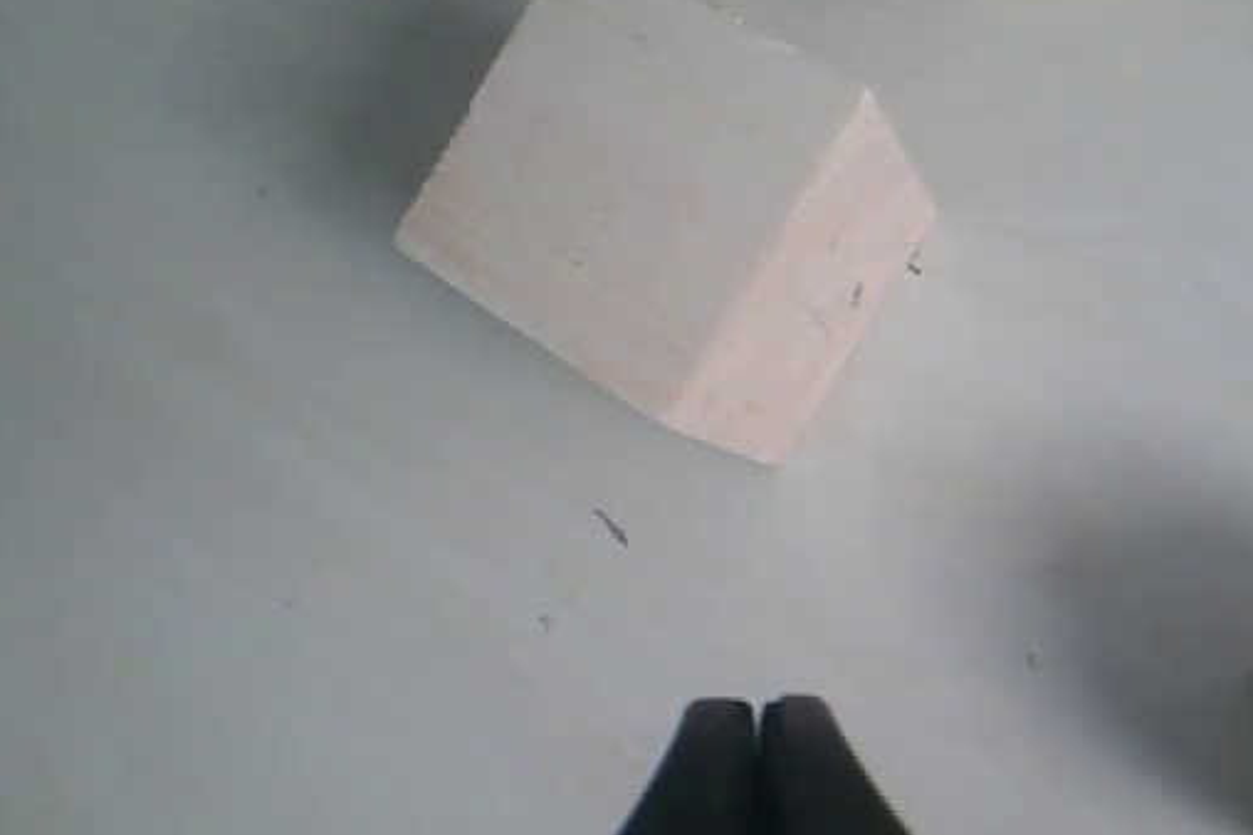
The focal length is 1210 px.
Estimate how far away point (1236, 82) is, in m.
0.295
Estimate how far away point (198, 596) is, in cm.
38.3
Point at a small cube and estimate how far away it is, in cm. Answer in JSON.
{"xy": [683, 203], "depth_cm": 25.0}
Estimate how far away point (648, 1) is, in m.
0.260
